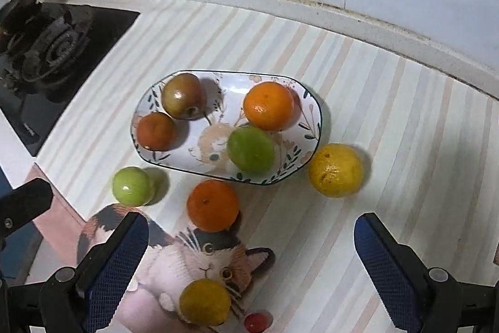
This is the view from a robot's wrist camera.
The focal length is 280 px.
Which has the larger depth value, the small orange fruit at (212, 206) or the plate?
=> plate
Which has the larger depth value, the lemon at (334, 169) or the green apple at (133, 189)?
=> green apple
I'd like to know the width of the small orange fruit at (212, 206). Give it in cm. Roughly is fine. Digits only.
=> 6
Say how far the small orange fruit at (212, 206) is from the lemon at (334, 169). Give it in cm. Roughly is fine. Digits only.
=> 14
